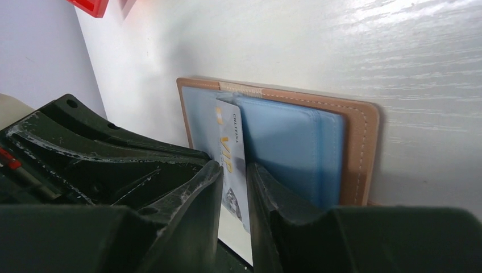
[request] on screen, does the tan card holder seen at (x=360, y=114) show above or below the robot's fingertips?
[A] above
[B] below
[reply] [A] above
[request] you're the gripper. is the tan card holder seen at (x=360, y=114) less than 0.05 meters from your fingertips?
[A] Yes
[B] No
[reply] [B] No
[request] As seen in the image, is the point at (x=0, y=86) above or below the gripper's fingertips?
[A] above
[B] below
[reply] [A] above
